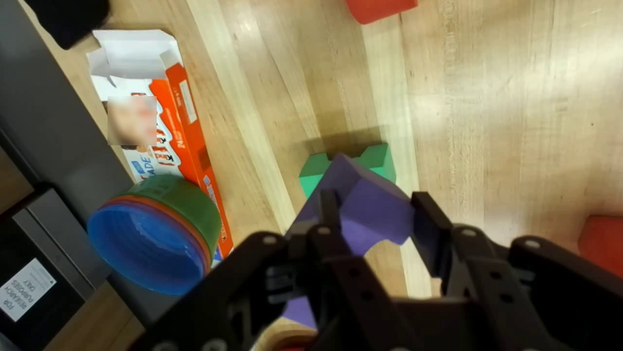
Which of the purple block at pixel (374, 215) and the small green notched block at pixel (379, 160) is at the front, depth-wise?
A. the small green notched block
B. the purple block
B.

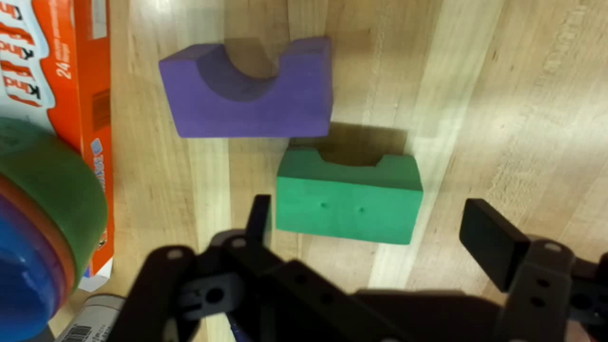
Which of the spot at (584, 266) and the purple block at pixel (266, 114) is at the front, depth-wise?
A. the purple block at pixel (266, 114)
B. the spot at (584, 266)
B.

